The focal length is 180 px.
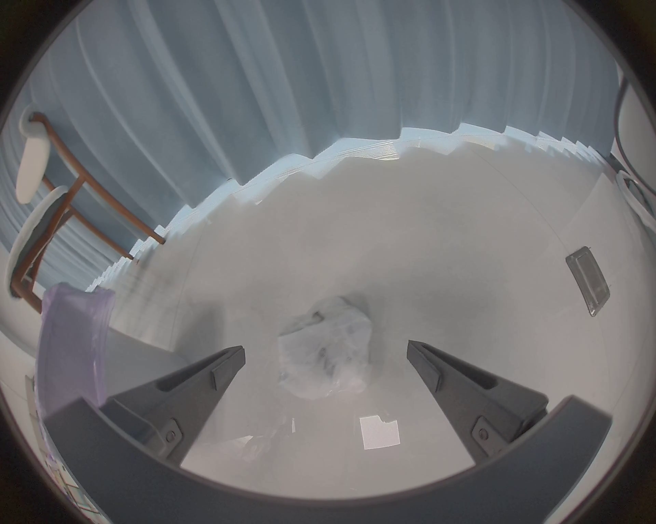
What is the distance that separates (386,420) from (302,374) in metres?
0.115

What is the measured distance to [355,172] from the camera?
1.295 ft

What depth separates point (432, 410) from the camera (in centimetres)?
13.6

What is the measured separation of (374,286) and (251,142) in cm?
47.5

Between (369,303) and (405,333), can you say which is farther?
(369,303)

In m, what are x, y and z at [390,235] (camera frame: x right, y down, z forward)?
(0.099, -0.042, 0.271)

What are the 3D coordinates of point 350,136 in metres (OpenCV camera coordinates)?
(0.065, -0.359, 0.443)

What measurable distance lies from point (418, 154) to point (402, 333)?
1.425 ft

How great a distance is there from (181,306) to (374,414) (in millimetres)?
414

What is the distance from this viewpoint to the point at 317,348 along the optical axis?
14.3 cm

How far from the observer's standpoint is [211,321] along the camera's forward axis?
0.906 ft

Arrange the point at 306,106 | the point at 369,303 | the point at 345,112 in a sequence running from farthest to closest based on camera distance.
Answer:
the point at 345,112 > the point at 306,106 > the point at 369,303

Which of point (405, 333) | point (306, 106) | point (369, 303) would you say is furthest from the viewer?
point (306, 106)

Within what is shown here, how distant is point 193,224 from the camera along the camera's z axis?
512mm

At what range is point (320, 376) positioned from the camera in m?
0.143

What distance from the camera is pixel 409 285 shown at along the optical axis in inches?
8.70

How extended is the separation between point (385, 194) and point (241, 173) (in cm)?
38.2

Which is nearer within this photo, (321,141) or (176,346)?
(176,346)

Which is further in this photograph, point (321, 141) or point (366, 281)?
point (321, 141)

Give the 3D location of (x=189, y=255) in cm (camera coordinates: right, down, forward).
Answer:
(-38.0, -2.0, 41.4)

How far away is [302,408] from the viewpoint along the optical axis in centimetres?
17.3

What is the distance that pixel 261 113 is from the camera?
1.219 feet

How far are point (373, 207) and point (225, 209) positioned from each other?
1.425ft
